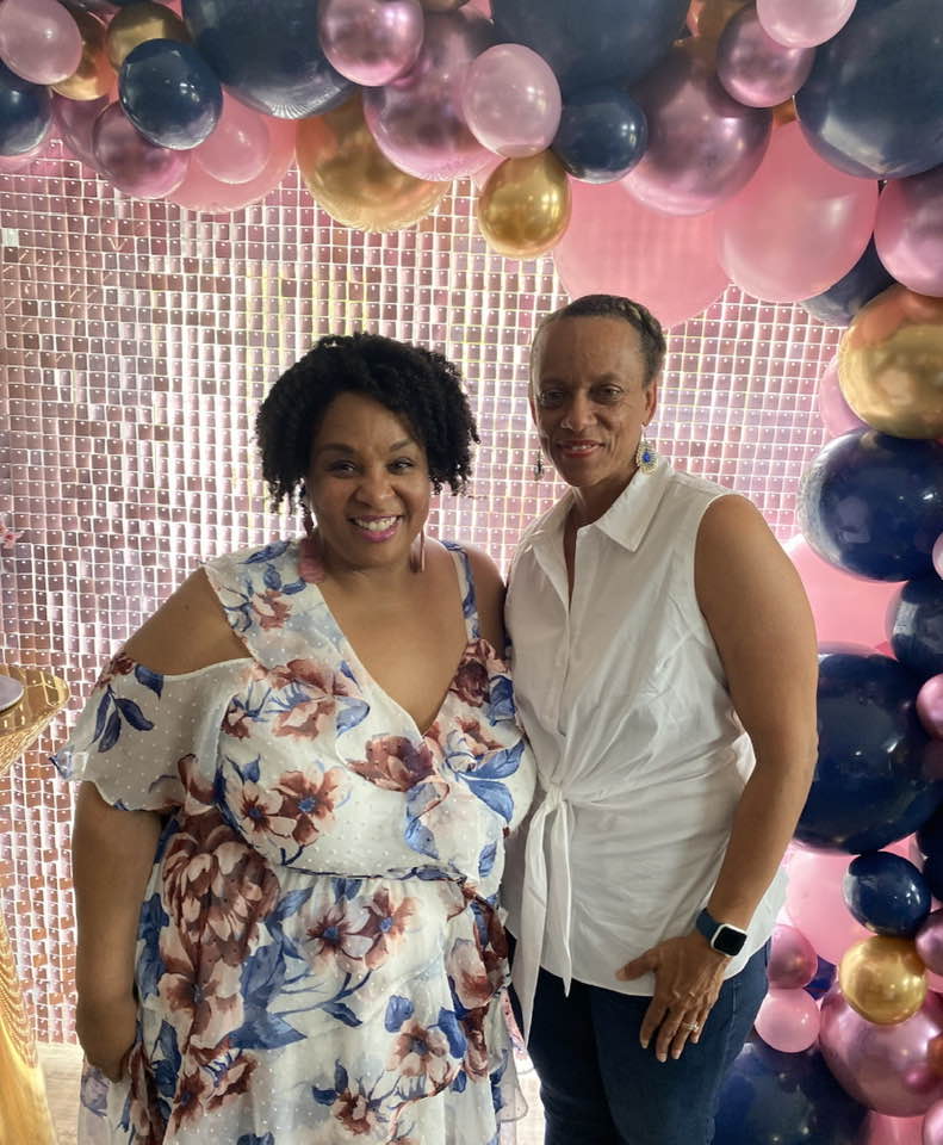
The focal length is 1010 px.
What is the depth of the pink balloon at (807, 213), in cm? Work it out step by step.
Edges: (835, 168), (751, 298)
Real size: about 21.0 cm
Size in the image = sqrt((835 - 751)^2 + (298 - 168)^2) = 155 px
Depth = focal length * real size / size in the image = 1010 * 21.0 / 155 = 136.8 cm
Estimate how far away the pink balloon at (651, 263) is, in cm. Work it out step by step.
Edges: (566, 231), (729, 283)
Real size: about 25.9 cm
Size in the image = sqrt((729 - 566)^2 + (283 - 231)^2) = 171 px
Depth = focal length * real size / size in the image = 1010 * 25.9 / 171 = 153.0 cm
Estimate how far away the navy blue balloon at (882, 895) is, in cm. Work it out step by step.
Edges: (844, 897), (932, 897)
Real size: about 13.1 cm
Size in the image = 932 - 844 = 88 px
Depth = focal length * real size / size in the image = 1010 * 13.1 / 88 = 150.4 cm
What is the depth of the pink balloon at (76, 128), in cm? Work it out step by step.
Edges: (97, 99), (97, 171)
Real size: about 10.1 cm
Size in the image = 171 - 99 = 72 px
Depth = focal length * real size / size in the image = 1010 * 10.1 / 72 = 141.7 cm
